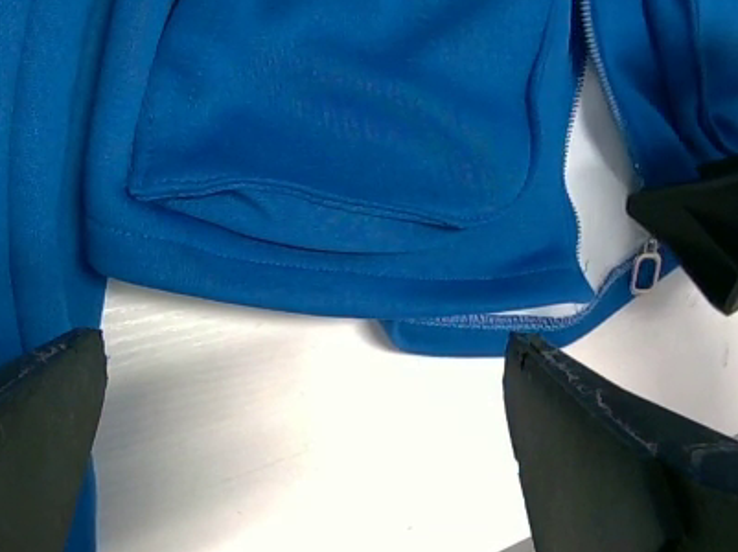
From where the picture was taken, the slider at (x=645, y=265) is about 392 mm away.
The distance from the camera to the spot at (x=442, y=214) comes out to 267 mm.
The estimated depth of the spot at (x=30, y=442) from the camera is 112 mm.
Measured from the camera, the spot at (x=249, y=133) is 237 mm away.
